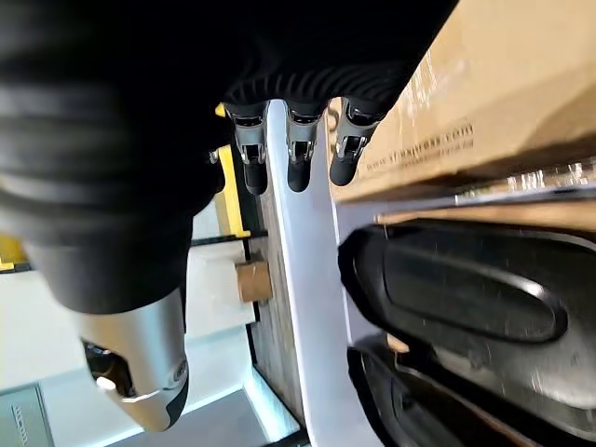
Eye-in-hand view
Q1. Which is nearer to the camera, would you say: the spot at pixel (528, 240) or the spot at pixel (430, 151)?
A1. the spot at pixel (528, 240)

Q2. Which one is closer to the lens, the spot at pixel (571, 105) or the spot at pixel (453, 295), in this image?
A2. the spot at pixel (571, 105)

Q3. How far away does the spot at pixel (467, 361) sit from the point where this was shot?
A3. 27.0 cm

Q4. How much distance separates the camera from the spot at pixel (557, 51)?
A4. 16.7 cm

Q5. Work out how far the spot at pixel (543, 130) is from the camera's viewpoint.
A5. 18.0 cm

